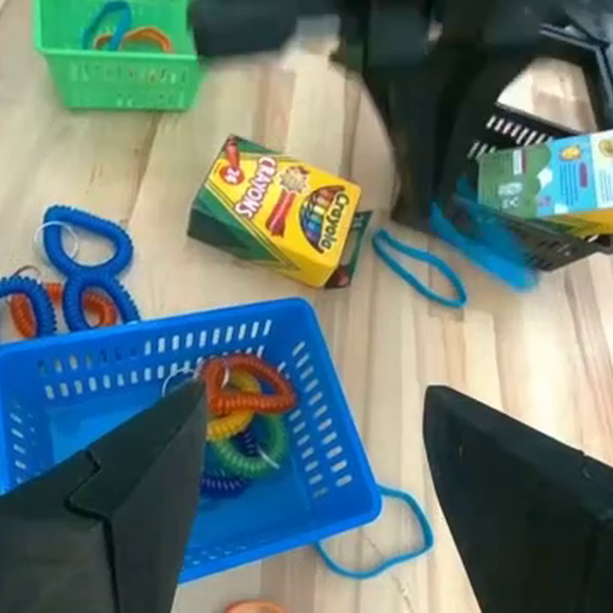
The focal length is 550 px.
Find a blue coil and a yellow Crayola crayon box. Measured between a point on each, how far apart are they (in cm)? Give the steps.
Blue coil: at (62, 215), depth ≈ 33.1 cm
Yellow Crayola crayon box: at (273, 206), depth ≈ 34.9 cm
Gap across the image ≈ 12.7 cm
Depth gap = 34.9 − 33.1 = 1.8 cm
Straight-line distance = √(gap across the image² + depth gap²) = √(12.7² + 1.8²) = 12.8 cm
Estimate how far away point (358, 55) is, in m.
0.204
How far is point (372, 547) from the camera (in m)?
0.291
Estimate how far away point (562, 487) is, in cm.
6.5
